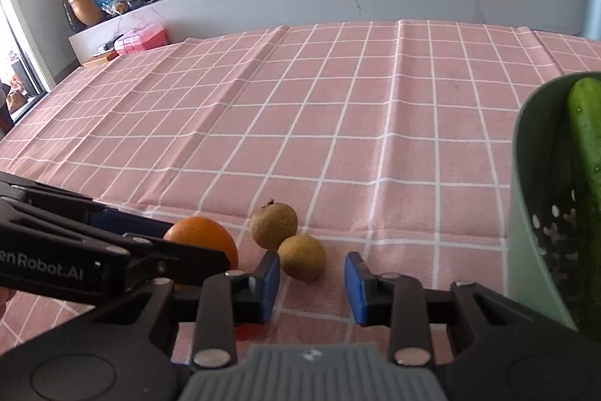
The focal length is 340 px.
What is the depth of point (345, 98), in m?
0.29
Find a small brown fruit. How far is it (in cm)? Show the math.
Location: (301, 257)
Edge pixels: (279, 248), (326, 266)
Span in the image = √((326 - 279)² + (266 - 248)²) = 50 px
Actual span ≈ 2.6 cm
Depth = focal length · actual span / span in the image = 340 · 2.6 / 50 = 17.7 cm
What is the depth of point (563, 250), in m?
0.15
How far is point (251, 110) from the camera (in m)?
0.31
